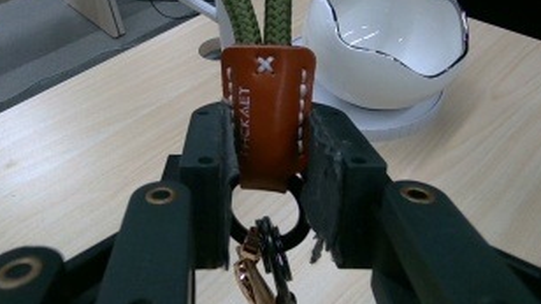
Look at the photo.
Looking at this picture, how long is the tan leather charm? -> 35 mm.
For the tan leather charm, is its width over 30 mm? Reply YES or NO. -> NO.
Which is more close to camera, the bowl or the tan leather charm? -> The tan leather charm.
